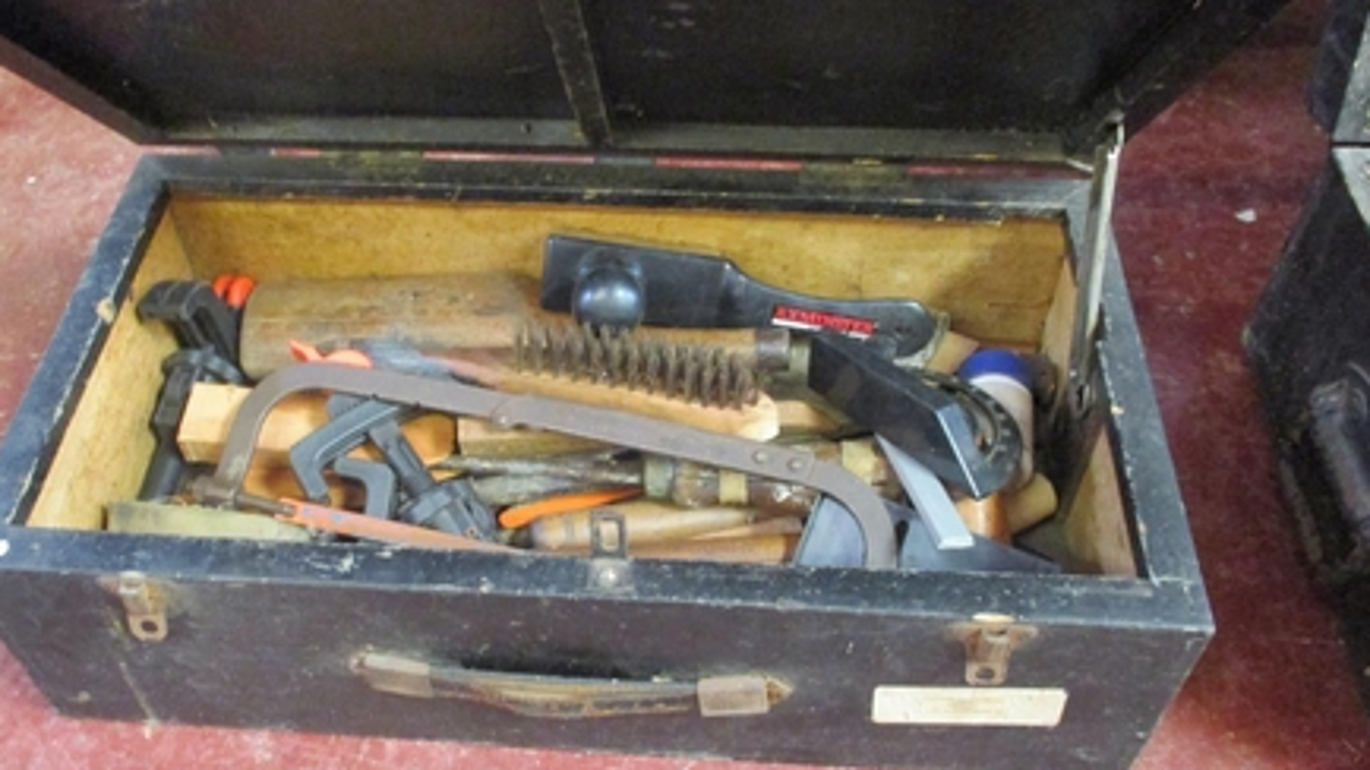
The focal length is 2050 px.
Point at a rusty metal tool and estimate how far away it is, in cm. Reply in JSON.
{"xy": [560, 421], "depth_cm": 115.6}
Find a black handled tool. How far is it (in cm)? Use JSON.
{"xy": [711, 295], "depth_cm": 121.7}
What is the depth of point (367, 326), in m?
1.244
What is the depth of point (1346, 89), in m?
1.175
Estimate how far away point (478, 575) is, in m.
1.028
